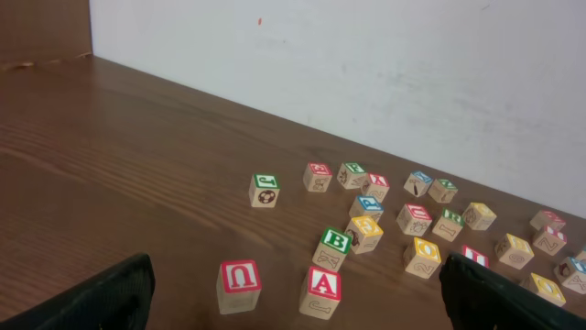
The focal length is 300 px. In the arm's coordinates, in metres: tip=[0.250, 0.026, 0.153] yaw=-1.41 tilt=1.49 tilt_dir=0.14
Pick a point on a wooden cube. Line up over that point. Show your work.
Wooden cube: pixel (239, 287)
Going straight down, the gripper lands: below the image
Error right in the image ≈ -0.007 m
Error up in the image ≈ 0.090 m
Image right, in the arm's axes = (cos(yaw), sin(yaw)) = (cos(-1.41), sin(-1.41)) = (0.160, -0.987)
Image up, in the arm's axes = (-sin(yaw), cos(yaw)) = (0.987, 0.160)
Move = error right × image right + error up × image up = -0.007 × (0.160, -0.987) + 0.090 × (0.987, 0.160) = (0.088, 0.021) m
Goal = tip + move = (0.250, 0.026) + (0.088, 0.021) = (0.338, 0.047) m
Distance to move = √(0.088² + 0.021²) = 0.090 m
Lined up before moving (within 0.02 m)? 0.090 ≥ 0.02, so no
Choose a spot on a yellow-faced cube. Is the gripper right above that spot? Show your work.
Yellow-faced cube: pixel (422, 258)
Going straight down, the gripper lands: below the image
Error right in the image ≈ 0.189 m
Error up in the image ≈ 0.168 m
Image right, in the arm's axes = (cos(yaw), sin(yaw)) = (cos(-1.41), sin(-1.41)) = (0.160, -0.987)
Image up, in the arm's axes = (-sin(yaw), cos(yaw)) = (0.987, 0.160)
Move = error right × image right + error up × image up = 0.189 × (0.160, -0.987) + 0.168 × (0.987, 0.160) = (0.196, -0.160) m
Goal = tip + move = (0.250, 0.026) + (0.196, -0.160) = (0.446, -0.134) m
Distance to move = √(0.196² + (-0.160)²) = 0.253 m
Lined up (within 0.02 m)? 0.253 ≥ 0.02, so no
